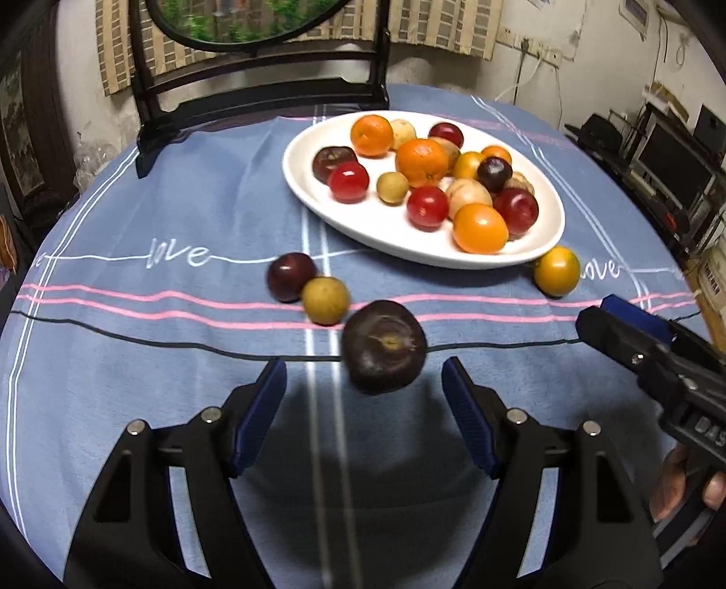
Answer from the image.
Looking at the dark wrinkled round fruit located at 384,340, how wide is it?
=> 0.042 m
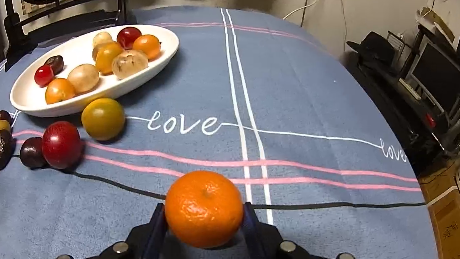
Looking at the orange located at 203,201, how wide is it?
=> 0.043 m
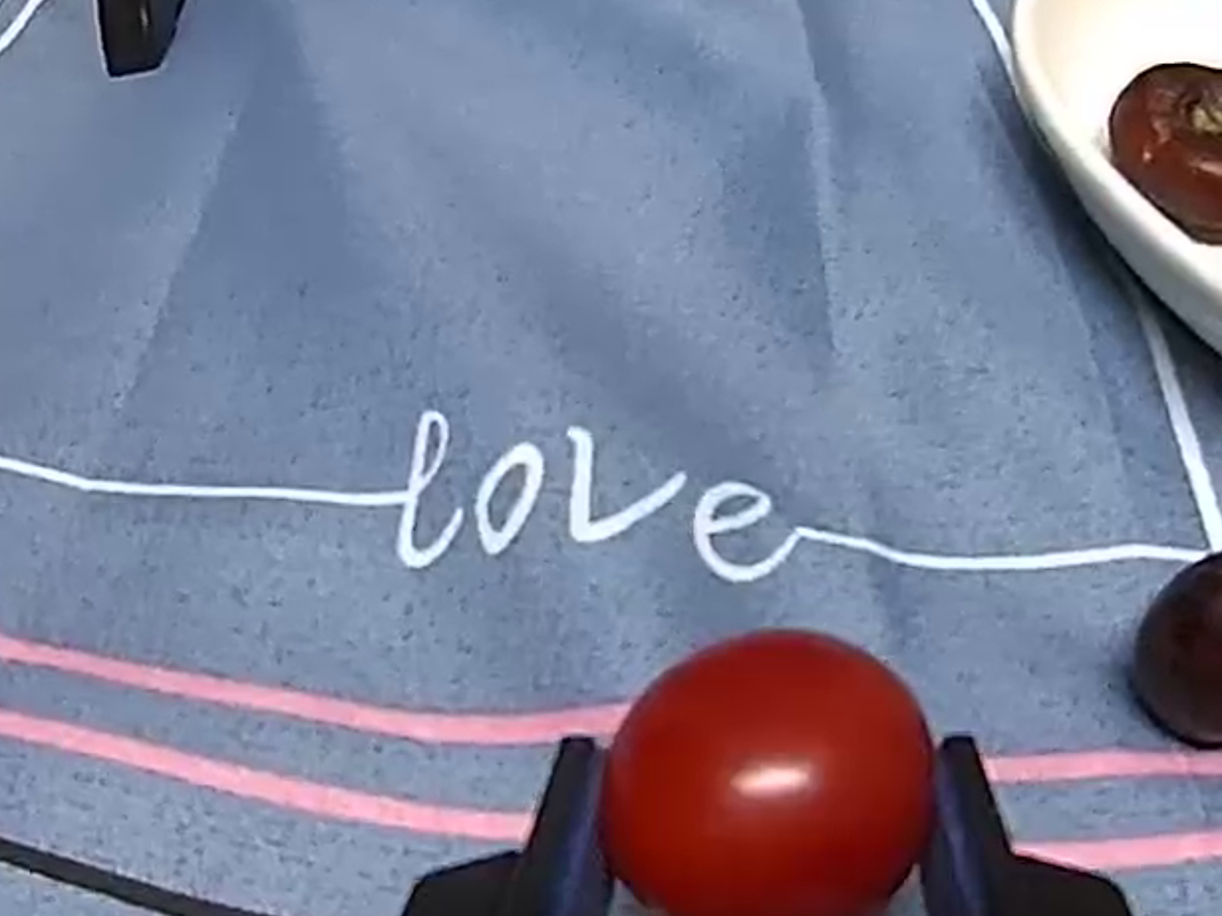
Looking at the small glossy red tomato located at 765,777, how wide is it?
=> 0.029 m
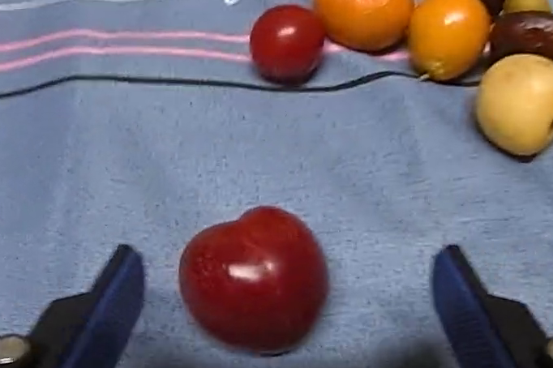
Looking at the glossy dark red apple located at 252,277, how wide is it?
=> 0.039 m
